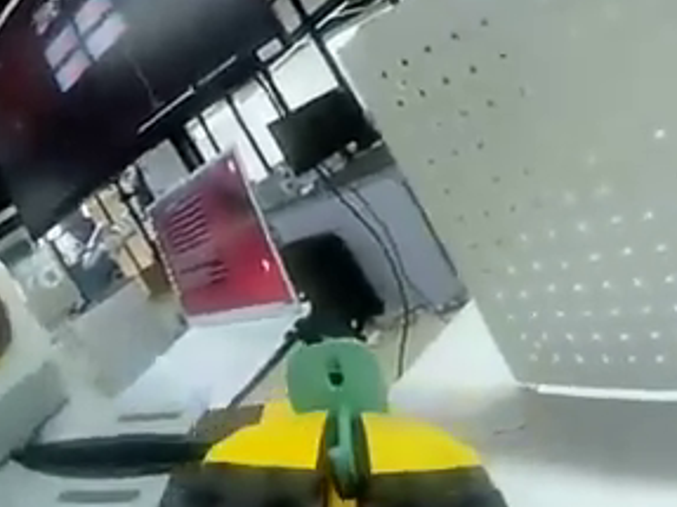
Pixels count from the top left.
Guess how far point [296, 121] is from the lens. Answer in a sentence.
The camera sees point [296, 121] at a depth of 112.4 in.
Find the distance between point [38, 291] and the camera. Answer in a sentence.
The image puts point [38, 291] at a depth of 197.4 in.
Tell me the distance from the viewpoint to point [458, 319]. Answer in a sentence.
The distance between the lens and point [458, 319] is 26.5 in.
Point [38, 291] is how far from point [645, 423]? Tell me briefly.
Straight-line distance, point [645, 423] to point [38, 291]: 234.5 in.
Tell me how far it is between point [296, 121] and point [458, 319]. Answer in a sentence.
Going straight from point [296, 121] to point [458, 319] covers 93.8 in.
